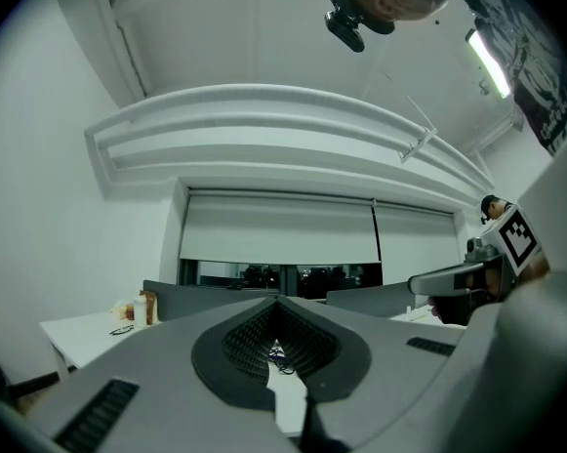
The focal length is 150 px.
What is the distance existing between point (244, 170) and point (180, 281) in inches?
41.00

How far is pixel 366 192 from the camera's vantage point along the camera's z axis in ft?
4.07

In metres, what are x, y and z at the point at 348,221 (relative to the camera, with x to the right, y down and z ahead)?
(0.594, -0.049, 1.285)

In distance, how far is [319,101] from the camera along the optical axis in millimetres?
673

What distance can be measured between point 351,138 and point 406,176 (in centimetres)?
82.7

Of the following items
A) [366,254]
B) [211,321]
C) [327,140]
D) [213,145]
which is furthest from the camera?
[366,254]

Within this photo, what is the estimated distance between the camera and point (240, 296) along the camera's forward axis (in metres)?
0.74

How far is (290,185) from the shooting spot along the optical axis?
3.835 ft

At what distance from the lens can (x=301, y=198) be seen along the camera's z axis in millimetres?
1260

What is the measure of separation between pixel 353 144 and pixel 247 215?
108.8 cm

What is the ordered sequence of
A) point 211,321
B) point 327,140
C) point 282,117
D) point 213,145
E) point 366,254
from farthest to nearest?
point 366,254
point 327,140
point 213,145
point 282,117
point 211,321

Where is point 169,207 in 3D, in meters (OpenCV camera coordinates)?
(-0.836, -0.142, 0.903)

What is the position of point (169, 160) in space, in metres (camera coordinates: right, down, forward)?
(-0.987, -0.581, 1.011)

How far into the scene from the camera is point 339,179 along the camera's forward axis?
1.14 m

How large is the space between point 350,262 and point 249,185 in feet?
3.48

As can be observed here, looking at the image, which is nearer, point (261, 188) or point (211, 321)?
point (211, 321)

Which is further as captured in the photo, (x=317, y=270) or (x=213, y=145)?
(x=317, y=270)

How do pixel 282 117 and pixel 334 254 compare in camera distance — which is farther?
pixel 334 254

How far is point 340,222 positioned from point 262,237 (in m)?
0.69

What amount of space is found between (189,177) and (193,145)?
0.815ft

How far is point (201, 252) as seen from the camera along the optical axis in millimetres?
1052

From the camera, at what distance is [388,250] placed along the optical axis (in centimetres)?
126.2

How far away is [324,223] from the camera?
49.15 inches
